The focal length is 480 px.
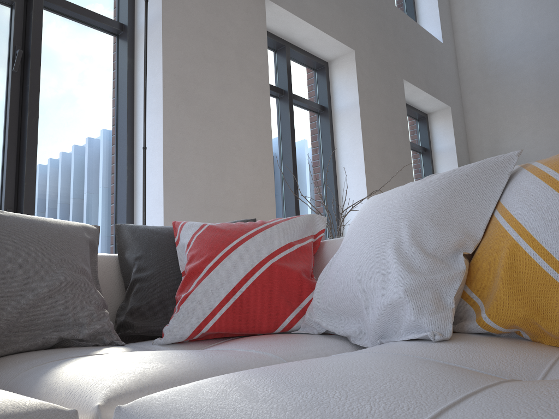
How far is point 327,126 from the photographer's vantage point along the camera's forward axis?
5.03m

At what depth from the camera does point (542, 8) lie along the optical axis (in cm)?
636

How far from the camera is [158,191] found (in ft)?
9.85

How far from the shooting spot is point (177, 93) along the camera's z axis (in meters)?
3.17

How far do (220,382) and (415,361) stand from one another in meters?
0.28

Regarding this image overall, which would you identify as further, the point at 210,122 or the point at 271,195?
the point at 271,195

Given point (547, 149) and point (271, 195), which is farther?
point (547, 149)

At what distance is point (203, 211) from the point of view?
317cm

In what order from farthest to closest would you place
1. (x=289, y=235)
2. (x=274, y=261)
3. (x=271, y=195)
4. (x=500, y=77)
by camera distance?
(x=500, y=77) > (x=271, y=195) > (x=289, y=235) > (x=274, y=261)

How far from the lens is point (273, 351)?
1030 millimetres

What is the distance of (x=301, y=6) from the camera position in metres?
4.39

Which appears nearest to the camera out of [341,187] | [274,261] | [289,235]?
[274,261]

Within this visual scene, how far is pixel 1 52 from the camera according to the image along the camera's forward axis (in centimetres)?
286

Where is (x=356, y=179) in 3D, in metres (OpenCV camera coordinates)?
(0.76, -0.29, 4.78)

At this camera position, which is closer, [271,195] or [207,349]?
[207,349]

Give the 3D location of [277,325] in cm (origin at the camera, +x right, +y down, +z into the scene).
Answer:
(-1, 32, 132)

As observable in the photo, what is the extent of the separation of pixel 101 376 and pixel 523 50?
7.13 metres

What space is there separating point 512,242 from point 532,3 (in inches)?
271

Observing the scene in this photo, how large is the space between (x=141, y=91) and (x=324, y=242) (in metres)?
2.19

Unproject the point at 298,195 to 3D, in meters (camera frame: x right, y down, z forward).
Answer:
(0.19, -0.13, 4.65)

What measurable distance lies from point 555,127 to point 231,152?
185 inches

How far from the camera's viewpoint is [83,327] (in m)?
1.26

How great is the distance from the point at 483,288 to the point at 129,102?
2877 mm
